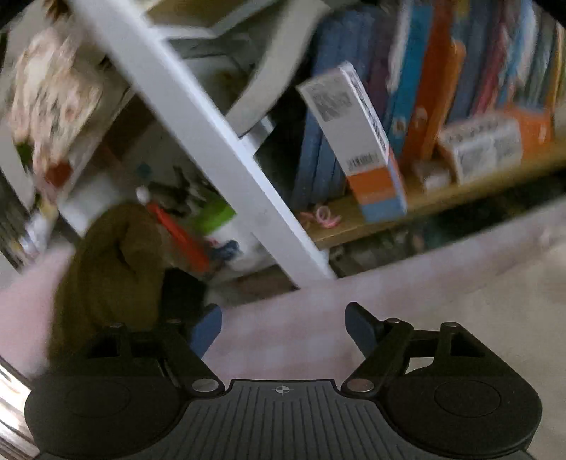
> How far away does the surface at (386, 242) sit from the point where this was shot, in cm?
24.7
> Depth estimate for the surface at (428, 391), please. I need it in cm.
5.1
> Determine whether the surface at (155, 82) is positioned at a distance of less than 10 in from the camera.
Yes
